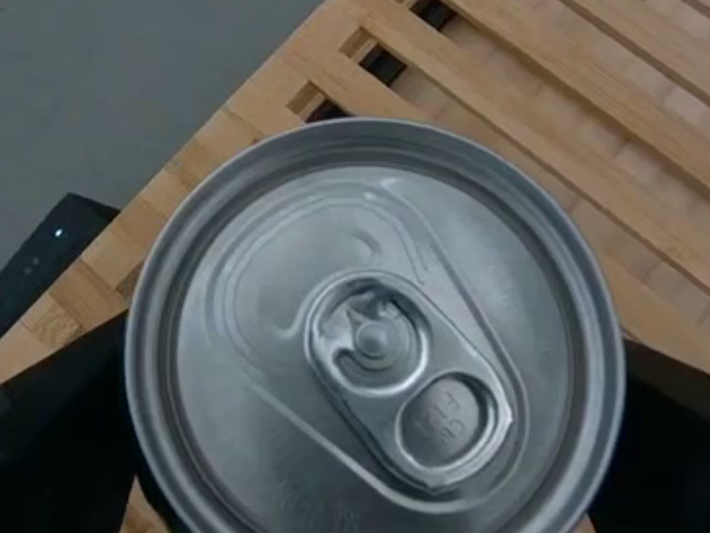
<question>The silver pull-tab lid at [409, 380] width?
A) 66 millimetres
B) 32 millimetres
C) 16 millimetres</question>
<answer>C</answer>
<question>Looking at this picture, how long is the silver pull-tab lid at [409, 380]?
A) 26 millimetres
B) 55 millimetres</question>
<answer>A</answer>
